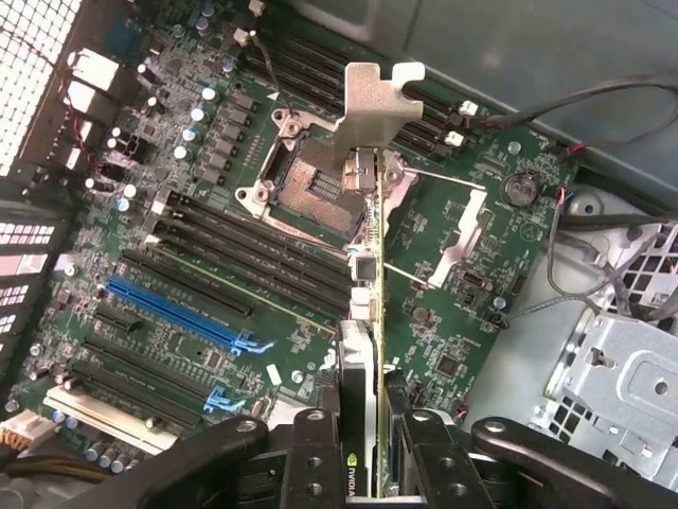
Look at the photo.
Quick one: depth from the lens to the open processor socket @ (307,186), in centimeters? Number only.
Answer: 26.8
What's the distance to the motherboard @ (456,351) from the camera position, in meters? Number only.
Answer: 0.275
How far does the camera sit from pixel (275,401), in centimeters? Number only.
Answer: 27.4
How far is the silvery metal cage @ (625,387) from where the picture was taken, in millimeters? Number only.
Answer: 194
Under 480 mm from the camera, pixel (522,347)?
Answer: Yep.
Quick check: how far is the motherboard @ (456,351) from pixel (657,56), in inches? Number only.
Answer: 7.3
